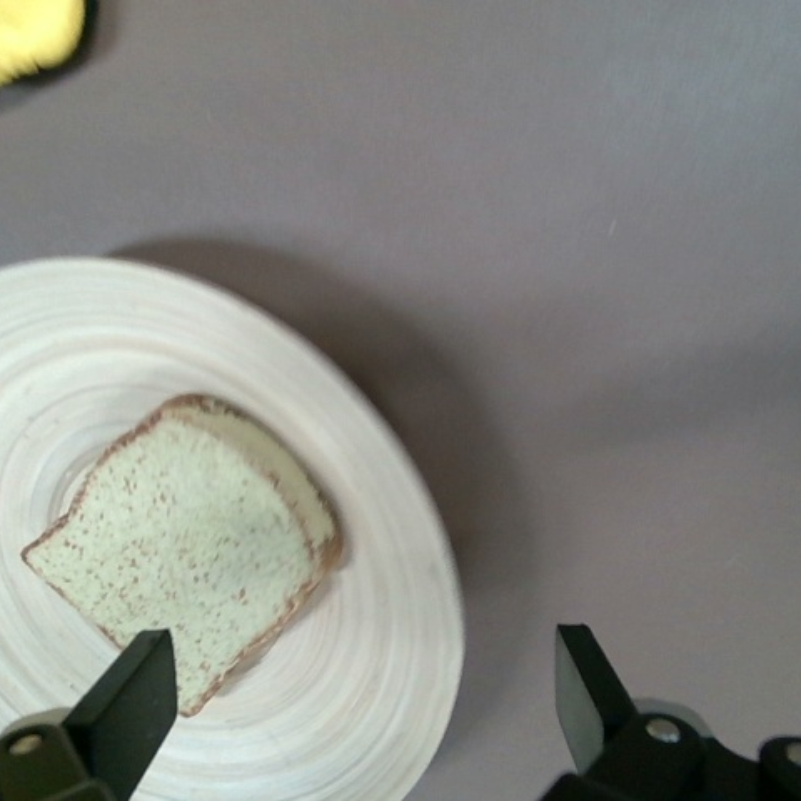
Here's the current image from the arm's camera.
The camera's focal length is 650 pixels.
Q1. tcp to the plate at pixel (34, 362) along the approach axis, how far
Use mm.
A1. Around 128mm to go.

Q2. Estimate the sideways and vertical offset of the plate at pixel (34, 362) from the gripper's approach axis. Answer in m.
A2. It's 0.152m to the left and 0.063m up.

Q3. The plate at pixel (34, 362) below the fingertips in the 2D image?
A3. No.

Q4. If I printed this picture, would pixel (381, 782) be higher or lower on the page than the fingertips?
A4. In the picture, pixel (381, 782) appears lower than the fingertips.

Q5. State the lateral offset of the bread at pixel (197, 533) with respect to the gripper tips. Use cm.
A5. Best guess: 7.9cm to the left.

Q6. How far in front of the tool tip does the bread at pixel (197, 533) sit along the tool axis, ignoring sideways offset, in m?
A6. 0.117m more.

